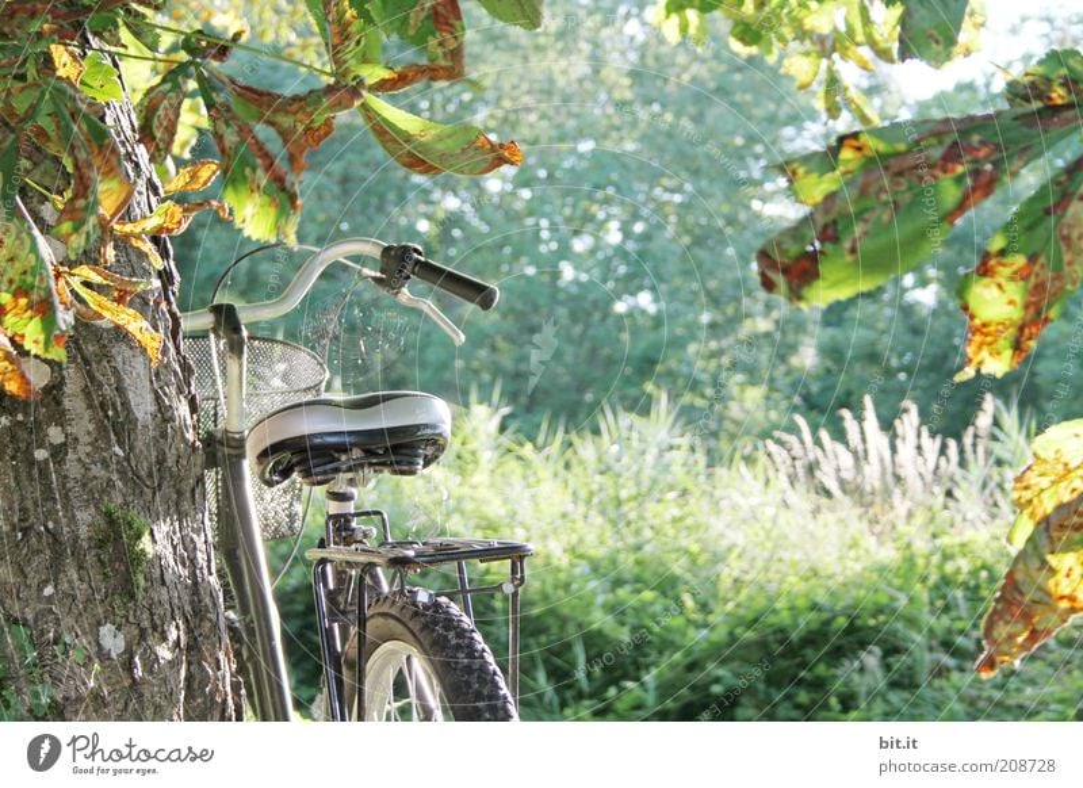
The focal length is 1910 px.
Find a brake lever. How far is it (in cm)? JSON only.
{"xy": [431, 314], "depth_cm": 242.3}
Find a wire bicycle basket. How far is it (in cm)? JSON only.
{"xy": [263, 396], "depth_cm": 258.5}
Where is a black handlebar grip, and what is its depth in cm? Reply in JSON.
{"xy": [458, 283], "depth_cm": 234.2}
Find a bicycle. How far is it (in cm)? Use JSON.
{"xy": [354, 547], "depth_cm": 240.4}
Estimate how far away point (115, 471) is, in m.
2.291
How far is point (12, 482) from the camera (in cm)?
224.7
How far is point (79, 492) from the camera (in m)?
2.268
